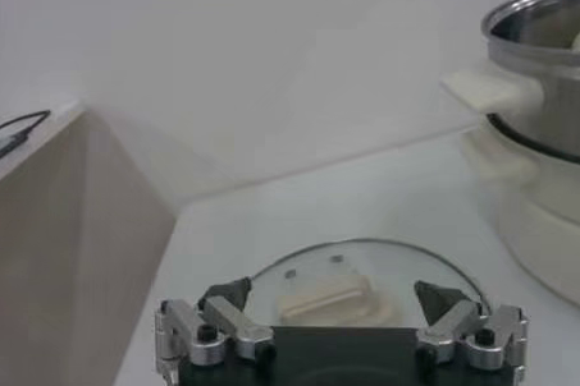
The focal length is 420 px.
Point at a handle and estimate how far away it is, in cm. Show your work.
Pixel: (491, 88)
Edge pixels: (443, 87), (542, 87)
Span in pixels = 542 - 443 = 99 px
True span ≈ 7.3 cm
Distance from the camera = focal length × true span / span in pixels = 420 × 7.3 / 99 = 31.0 cm
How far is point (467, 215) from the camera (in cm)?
48.6
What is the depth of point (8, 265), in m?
0.746
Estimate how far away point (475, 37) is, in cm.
60.2
